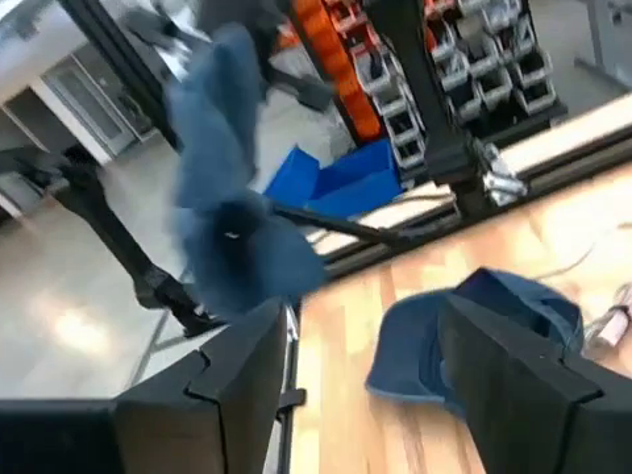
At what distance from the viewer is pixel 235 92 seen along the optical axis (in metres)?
0.25

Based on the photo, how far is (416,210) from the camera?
84.6cm

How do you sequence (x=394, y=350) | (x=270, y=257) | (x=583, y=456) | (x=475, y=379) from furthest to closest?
(x=394, y=350), (x=270, y=257), (x=475, y=379), (x=583, y=456)

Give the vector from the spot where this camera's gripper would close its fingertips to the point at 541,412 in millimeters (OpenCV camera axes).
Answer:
(23, 8, -44)

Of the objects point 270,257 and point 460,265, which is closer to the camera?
point 270,257

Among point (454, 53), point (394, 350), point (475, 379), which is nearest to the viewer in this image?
point (475, 379)

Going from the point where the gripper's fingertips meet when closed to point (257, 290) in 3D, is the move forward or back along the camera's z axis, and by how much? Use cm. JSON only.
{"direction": "forward", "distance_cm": 13.6}

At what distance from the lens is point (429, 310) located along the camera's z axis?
23.55 inches

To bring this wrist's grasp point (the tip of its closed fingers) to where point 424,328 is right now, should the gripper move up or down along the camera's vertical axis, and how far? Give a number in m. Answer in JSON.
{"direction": "down", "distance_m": 0.109}

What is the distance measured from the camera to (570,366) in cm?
6.7

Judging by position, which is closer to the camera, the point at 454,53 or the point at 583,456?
the point at 583,456

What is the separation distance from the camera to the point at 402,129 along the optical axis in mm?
2409

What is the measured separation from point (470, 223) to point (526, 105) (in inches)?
75.35

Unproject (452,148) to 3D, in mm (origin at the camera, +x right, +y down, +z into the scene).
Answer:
(210, -137, 655)

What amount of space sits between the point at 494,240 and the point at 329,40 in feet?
6.57

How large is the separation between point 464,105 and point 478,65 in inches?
8.25

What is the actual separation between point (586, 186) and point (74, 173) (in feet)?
2.75

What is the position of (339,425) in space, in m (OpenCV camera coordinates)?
(0.031, 0.255, 0.572)

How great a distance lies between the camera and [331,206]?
2.49 m

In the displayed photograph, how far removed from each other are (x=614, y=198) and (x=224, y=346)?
2.355 feet

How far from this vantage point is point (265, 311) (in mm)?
93

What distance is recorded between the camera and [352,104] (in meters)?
2.63

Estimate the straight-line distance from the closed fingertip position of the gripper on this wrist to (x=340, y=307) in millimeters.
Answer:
655

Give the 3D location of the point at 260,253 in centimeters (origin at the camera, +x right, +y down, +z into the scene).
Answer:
(-3.2, 1.0, 24.6)

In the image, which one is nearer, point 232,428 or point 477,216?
point 232,428

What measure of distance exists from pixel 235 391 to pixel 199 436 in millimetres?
13

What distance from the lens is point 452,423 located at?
0.50m
